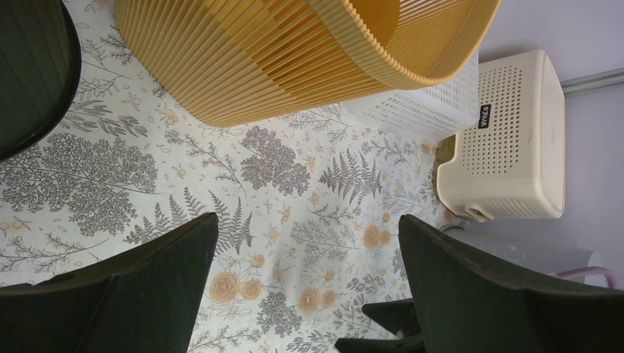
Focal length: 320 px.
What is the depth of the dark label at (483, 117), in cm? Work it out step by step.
Physical span ≈ 5.5 cm
Edges: (482, 128), (486, 104)
Span in the image = √((486 − 482)² + (128 − 104)²) = 24 px
Depth = focal length × physical span ÷ span in the image = 320 × 5.5 ÷ 24 = 73.3 cm
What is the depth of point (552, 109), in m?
0.698
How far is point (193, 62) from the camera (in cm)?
28.2
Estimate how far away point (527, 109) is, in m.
0.630
